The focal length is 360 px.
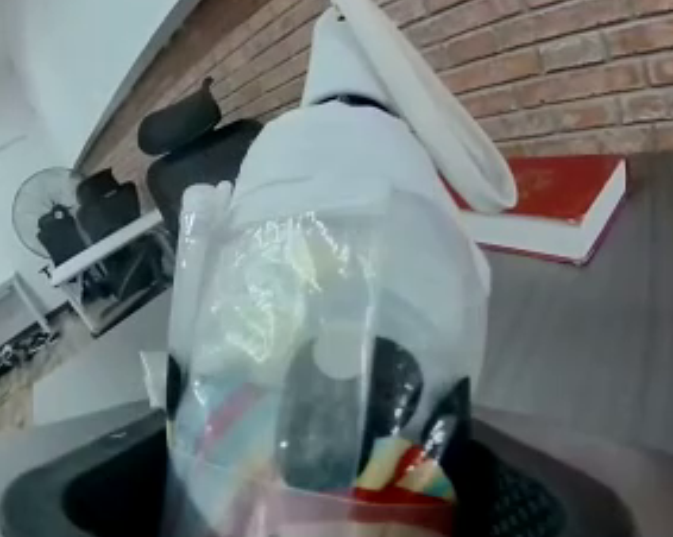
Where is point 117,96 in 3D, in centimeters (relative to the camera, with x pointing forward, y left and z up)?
(158.3, 116.6, 90.0)

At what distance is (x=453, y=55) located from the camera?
26.05 inches

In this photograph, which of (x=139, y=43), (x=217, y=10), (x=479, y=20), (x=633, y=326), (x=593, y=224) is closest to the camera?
(x=633, y=326)

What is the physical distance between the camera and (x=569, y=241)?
329 mm

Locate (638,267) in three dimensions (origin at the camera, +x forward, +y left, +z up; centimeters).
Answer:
(29.1, -28.8, -0.6)

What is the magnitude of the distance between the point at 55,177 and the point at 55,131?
1.944ft

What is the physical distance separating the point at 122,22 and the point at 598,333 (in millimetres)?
1714

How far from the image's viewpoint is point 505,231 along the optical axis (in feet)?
1.275

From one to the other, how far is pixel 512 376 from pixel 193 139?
109.6 centimetres

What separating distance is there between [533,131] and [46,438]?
2.696ft

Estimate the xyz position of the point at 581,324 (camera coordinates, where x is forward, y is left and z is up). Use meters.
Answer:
(0.276, -0.207, -0.051)

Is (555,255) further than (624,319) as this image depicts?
Yes

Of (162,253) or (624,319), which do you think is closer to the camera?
(624,319)

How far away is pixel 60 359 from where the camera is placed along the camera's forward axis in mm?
2594

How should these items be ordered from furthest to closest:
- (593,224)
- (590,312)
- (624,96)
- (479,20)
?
(479,20), (624,96), (593,224), (590,312)

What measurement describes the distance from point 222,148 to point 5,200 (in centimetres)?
409.9

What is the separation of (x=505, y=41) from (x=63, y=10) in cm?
226.3

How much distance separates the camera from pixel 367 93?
10.3cm

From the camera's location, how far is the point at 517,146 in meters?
0.699

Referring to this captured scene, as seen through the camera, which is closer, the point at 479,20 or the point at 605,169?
the point at 605,169

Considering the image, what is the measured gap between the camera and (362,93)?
103mm

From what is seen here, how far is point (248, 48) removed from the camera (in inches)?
39.21

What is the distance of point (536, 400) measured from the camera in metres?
0.243
